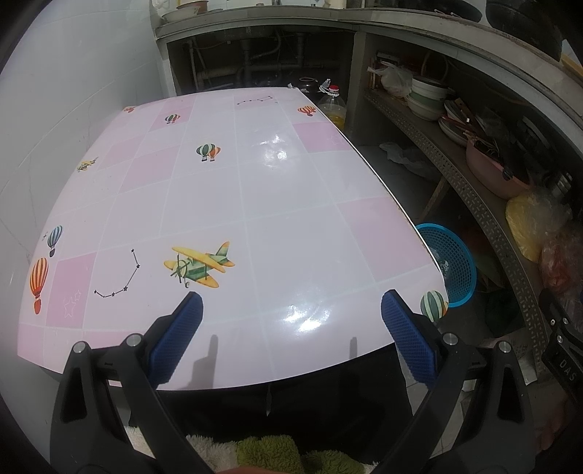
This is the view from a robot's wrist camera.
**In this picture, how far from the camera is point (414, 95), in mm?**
651 mm

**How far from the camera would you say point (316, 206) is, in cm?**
23.3 cm

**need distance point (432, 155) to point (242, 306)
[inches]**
27.9 in

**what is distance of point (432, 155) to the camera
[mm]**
585 mm

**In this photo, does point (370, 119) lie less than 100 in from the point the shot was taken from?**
yes

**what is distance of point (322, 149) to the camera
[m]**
0.304 m

